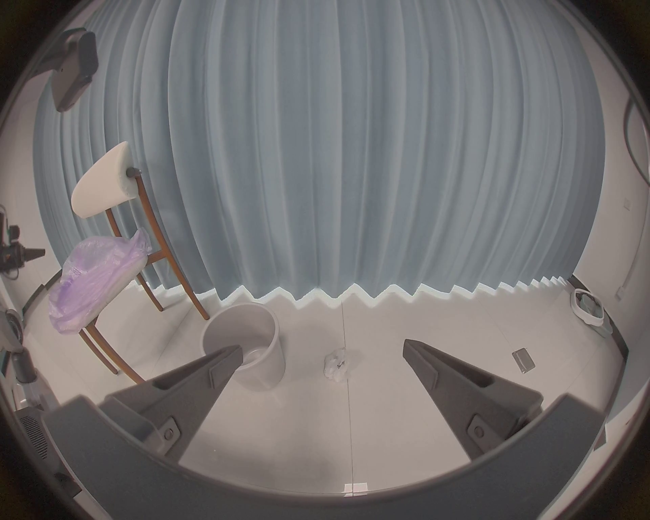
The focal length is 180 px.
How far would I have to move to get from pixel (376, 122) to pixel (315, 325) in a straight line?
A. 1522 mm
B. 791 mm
B
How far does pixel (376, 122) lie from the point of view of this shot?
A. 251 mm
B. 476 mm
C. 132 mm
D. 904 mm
B
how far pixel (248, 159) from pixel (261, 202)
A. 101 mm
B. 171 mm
B
